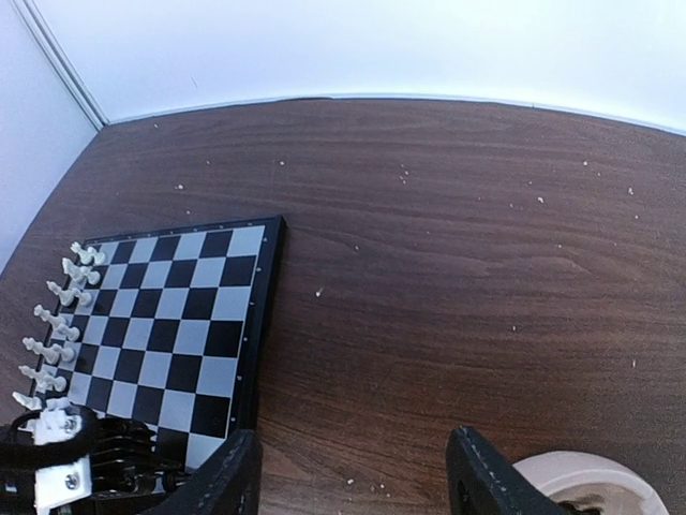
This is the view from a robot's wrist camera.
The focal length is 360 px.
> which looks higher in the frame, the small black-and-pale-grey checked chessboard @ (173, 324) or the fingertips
the small black-and-pale-grey checked chessboard @ (173, 324)
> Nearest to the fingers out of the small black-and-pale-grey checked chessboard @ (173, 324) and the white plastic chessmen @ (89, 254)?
the small black-and-pale-grey checked chessboard
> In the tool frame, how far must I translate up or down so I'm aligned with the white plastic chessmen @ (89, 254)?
0.056 m down
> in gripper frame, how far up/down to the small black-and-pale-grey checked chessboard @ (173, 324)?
0.084 m down
